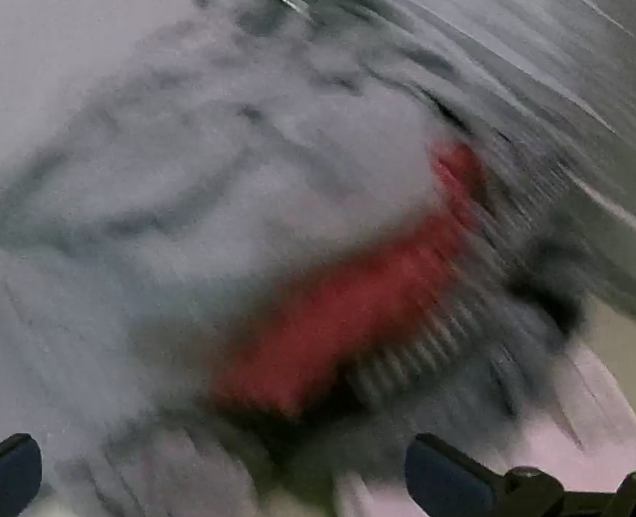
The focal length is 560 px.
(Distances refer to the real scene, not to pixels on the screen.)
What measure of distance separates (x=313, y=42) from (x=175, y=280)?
0.583 ft

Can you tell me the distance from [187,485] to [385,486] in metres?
0.100

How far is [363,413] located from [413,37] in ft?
0.711

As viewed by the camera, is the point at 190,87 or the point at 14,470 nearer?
the point at 14,470

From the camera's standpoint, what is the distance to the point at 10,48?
337 mm

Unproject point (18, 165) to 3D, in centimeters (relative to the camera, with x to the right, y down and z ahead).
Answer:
(-15.3, -5.2, 25.7)

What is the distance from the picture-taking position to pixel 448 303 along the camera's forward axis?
0.280 metres

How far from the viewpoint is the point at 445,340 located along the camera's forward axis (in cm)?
27.9

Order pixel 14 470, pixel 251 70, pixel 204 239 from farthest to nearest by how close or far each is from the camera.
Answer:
1. pixel 251 70
2. pixel 204 239
3. pixel 14 470

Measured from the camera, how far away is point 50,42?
1.196 feet

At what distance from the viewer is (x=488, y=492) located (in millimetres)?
99

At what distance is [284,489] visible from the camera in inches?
11.71

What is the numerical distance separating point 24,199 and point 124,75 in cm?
8.6

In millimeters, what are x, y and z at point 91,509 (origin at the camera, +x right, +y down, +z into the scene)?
(-115, 130, 251)

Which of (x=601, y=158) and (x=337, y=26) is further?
(x=601, y=158)

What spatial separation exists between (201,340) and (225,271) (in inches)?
1.45

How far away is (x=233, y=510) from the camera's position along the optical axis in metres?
0.250

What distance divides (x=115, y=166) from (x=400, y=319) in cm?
15.6

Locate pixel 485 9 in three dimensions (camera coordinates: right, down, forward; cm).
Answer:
(14.9, -21.2, 42.8)

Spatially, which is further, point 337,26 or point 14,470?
point 337,26

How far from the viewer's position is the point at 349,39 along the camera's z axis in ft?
1.066

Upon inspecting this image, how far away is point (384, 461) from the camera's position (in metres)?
0.255

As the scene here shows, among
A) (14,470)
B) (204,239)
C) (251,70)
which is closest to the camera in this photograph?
(14,470)
